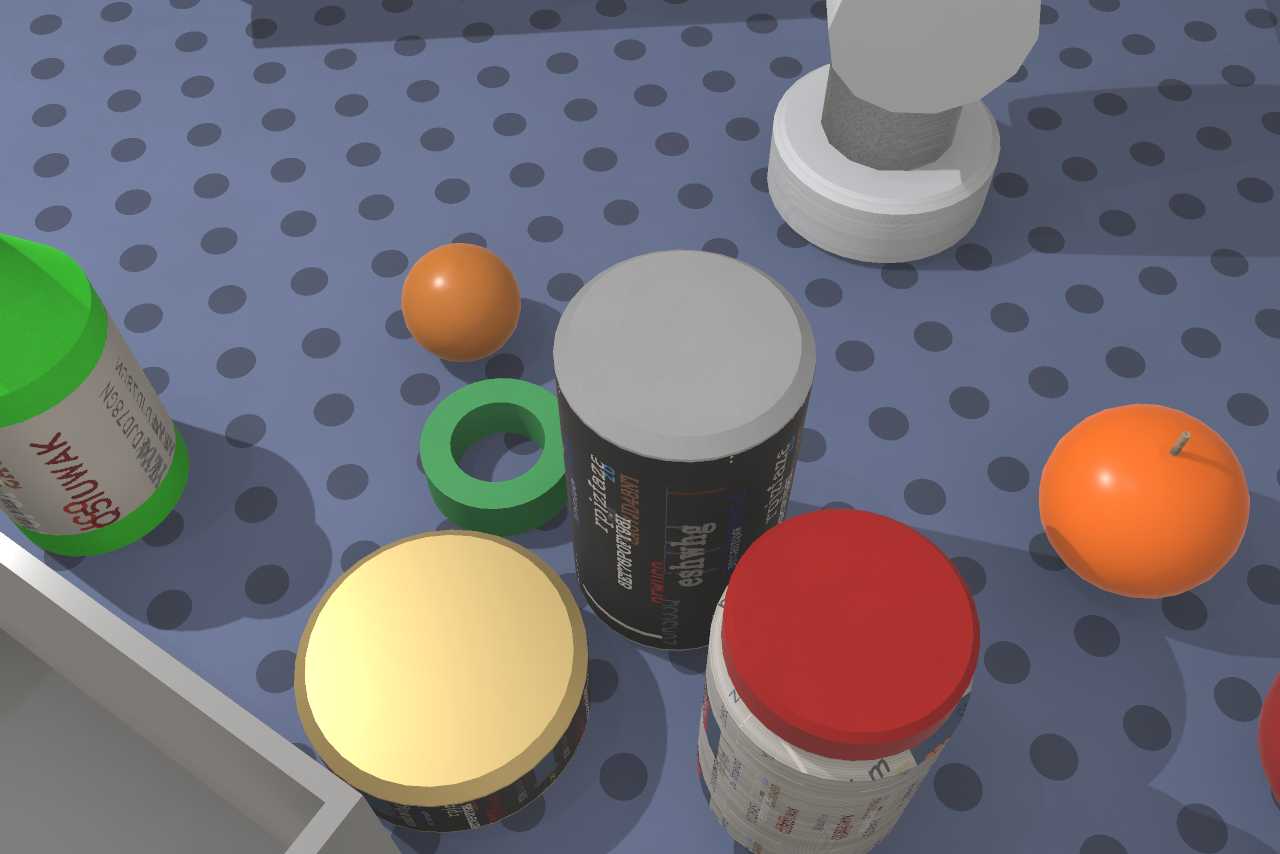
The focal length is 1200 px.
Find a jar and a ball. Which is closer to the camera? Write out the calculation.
Jar: at (832, 681), depth ≈ 26.4 cm
Ball: at (461, 302), depth ≈ 41.3 cm
Compare the depths: 26.4 < 41.3
Closer: jar
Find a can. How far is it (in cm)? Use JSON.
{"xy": [677, 433], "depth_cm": 28.2}
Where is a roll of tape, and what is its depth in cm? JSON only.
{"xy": [478, 422], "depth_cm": 41.9}
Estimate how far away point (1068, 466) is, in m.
0.370
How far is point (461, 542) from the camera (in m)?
0.365
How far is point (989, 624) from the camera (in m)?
0.387
